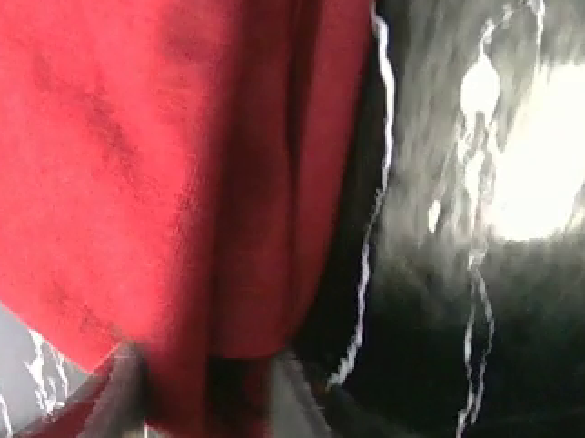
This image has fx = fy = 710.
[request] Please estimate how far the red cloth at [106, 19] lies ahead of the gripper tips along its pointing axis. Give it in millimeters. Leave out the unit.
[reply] 45
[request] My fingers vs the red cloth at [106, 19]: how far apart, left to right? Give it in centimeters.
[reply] left by 2.0
